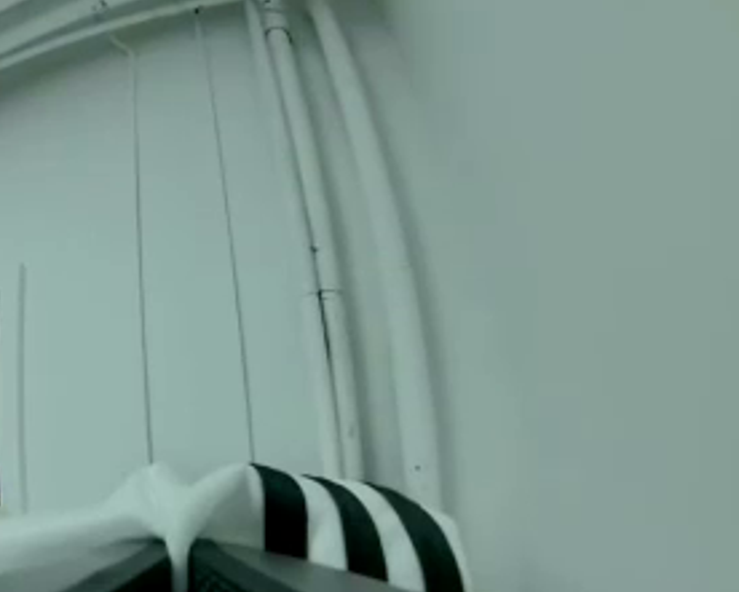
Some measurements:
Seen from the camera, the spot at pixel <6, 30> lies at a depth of 101.5 centimetres.
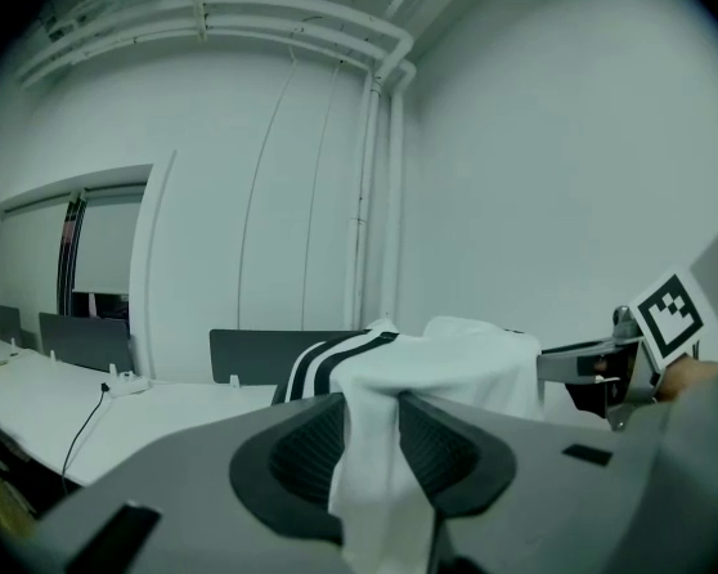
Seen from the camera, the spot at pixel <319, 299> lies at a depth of 96.2 centimetres.
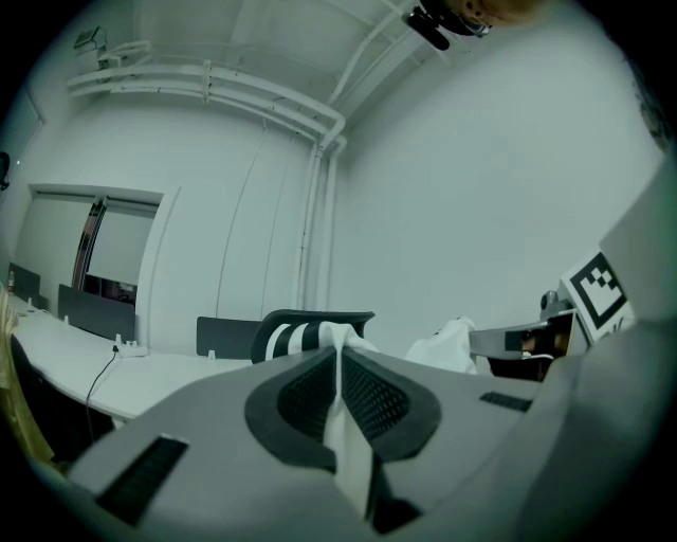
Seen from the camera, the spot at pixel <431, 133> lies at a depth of 83.6 centimetres.
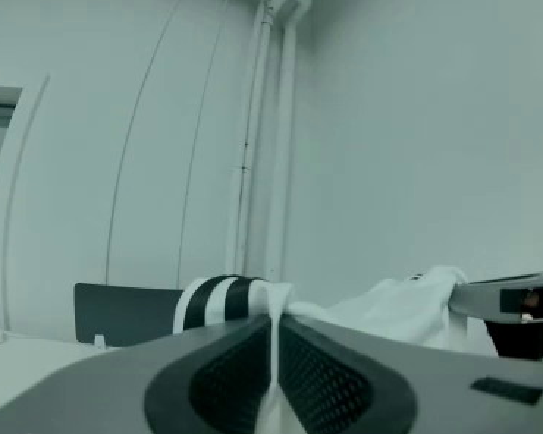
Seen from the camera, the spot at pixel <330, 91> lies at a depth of 119.9 centimetres.
